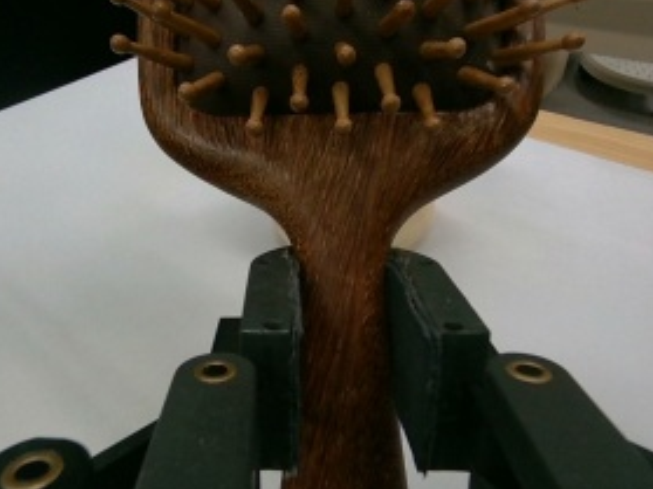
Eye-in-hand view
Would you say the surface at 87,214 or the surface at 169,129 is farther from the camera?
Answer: the surface at 87,214
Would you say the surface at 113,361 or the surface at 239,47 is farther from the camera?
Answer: the surface at 113,361
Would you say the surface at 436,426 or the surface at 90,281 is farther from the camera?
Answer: the surface at 90,281
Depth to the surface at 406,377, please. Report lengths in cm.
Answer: 7.9 cm
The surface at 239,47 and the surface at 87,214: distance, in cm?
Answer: 32.3 cm
